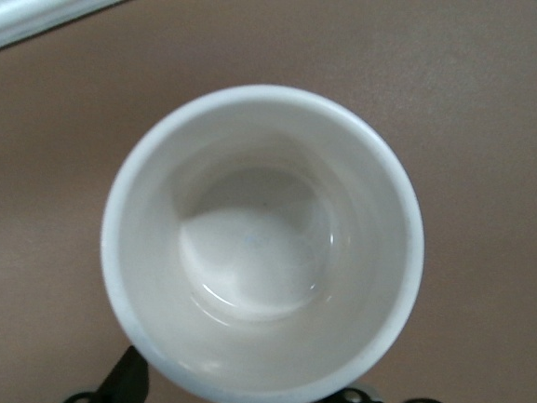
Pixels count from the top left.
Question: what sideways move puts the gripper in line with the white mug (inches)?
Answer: 0.7 inches right, roughly.

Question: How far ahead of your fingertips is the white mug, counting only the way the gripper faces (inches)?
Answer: 0.7 inches.

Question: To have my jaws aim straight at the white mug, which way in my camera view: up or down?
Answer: Up, in its own frame.

